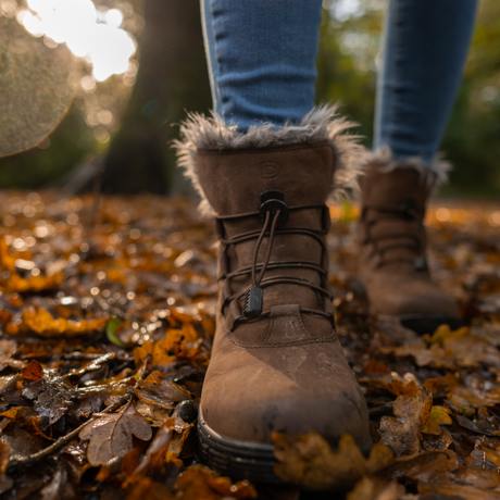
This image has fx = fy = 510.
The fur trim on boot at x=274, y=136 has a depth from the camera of 356 millimeters.
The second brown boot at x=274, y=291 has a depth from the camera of 353 millimeters.
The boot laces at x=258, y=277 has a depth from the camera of 362 millimeters.
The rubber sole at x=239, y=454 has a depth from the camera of 281 millimeters.
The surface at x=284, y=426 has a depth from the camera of 278 millimeters.
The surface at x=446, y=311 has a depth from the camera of 479 millimeters.
